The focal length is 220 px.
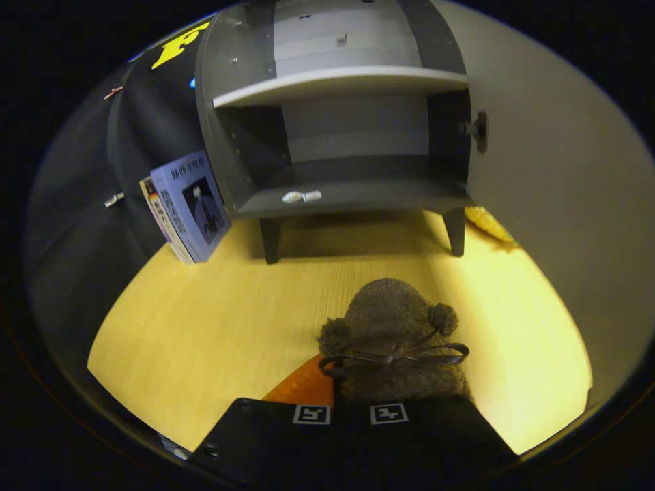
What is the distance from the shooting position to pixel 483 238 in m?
0.37

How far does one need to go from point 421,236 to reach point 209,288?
416mm

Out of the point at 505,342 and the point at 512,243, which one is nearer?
the point at 505,342

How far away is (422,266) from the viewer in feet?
1.09

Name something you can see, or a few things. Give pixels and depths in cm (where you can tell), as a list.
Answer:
- bottom shelf [380, 197]: 27.6 cm
- grey shoe cabinet [237, 137]: 28.1 cm
- brown fuzzy shoe [386, 320]

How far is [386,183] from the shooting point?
1.031ft

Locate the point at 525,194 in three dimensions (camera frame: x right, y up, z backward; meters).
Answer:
(0.178, 0.058, -0.139)

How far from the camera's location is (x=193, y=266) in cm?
43.7

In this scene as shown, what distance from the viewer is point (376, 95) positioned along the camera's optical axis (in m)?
0.35

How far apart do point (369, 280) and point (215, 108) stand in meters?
0.36

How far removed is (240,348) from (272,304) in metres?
0.09

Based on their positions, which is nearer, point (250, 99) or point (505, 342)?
point (505, 342)

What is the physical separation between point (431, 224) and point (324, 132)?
0.34 metres

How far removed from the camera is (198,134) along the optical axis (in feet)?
1.78

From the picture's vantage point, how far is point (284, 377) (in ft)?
0.67

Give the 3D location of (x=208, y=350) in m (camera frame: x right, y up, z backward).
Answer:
(-0.171, -0.162, -0.247)

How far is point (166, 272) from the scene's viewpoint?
0.44 metres

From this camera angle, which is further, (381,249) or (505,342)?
(381,249)
